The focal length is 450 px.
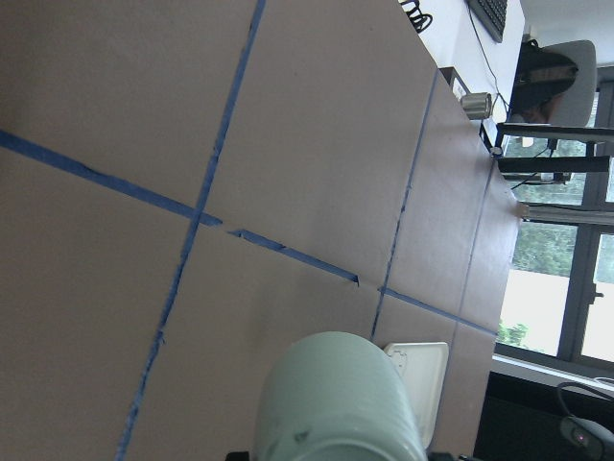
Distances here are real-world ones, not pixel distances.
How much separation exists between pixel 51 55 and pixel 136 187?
0.11 m

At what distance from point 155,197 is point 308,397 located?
0.26 metres

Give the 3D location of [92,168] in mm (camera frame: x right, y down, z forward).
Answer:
(-158, -47, 327)

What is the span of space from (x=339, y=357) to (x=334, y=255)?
41.2 centimetres

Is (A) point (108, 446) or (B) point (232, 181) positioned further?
(B) point (232, 181)

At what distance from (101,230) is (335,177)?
1.026ft

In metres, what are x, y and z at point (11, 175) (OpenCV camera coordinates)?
(-0.191, -0.037, 0.287)

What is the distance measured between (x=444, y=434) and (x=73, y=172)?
1015mm

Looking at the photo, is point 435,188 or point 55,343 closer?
point 55,343

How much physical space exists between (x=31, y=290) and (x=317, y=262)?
0.33m

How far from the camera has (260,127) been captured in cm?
45.9

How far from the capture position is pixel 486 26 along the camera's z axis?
49.29 inches

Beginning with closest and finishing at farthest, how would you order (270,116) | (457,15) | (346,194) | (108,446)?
1. (108,446)
2. (270,116)
3. (346,194)
4. (457,15)

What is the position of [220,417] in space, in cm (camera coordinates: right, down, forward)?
(-8.9, 18.8, 45.7)

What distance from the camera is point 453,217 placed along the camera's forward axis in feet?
3.05

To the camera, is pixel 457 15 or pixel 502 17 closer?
pixel 457 15

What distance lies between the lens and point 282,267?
1.673 ft

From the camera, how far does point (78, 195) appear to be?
0.32 metres

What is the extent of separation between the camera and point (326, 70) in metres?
0.54

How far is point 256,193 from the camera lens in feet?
1.52

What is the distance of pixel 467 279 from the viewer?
1.05 meters

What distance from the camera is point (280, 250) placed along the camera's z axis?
1.653ft

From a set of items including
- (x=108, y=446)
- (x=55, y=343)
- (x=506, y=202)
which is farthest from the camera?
(x=506, y=202)
